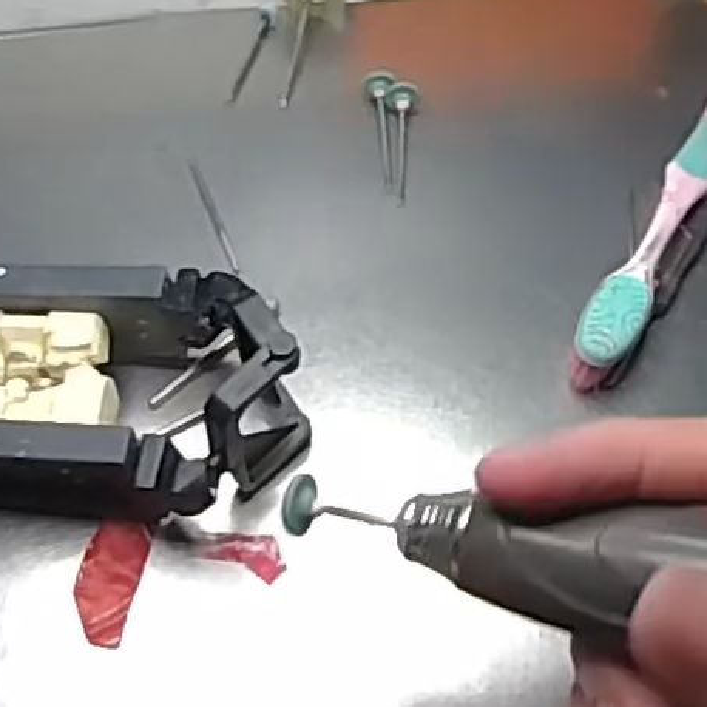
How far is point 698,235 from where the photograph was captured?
0.290 m

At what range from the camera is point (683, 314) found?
27.9cm

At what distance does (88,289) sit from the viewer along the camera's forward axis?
24.0cm

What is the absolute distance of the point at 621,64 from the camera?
14.98 inches

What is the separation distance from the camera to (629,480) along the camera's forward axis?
15.5 cm

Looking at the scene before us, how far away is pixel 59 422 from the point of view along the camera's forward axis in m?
0.228

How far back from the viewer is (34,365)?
245mm

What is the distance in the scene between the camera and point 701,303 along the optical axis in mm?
283

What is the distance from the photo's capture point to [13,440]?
0.220 m
